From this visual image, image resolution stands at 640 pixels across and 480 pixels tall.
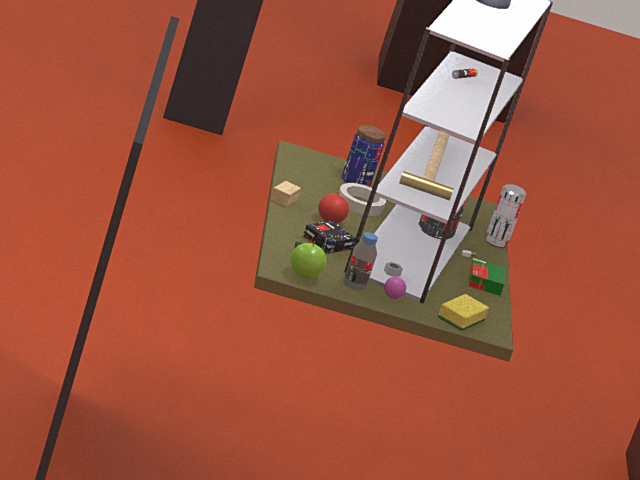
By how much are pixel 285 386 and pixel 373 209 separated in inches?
39.40

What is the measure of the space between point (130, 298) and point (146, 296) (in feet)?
0.176

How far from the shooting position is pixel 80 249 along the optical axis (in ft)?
22.140

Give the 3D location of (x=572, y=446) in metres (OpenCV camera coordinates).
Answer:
(0.650, 0.532, 6.569)

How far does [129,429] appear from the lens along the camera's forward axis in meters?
5.978

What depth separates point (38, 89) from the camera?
7.625 metres

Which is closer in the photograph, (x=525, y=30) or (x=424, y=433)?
(x=525, y=30)

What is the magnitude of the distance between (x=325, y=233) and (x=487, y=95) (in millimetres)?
443

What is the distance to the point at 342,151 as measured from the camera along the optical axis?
7893 mm

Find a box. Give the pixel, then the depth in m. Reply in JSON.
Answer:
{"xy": [329, 237], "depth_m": 5.289}

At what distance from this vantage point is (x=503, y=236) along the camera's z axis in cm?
556.0

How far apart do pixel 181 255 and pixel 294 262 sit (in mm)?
1802

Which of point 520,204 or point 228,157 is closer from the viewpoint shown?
point 520,204

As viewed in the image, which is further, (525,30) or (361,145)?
(361,145)

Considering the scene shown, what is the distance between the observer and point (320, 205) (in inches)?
212.85

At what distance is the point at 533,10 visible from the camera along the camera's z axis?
530.7cm

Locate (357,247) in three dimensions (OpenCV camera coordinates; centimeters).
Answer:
(7.6, 1.5, 514.4)

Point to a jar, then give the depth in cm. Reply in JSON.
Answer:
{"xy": [364, 155], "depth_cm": 560.3}

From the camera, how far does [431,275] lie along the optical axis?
517.6cm
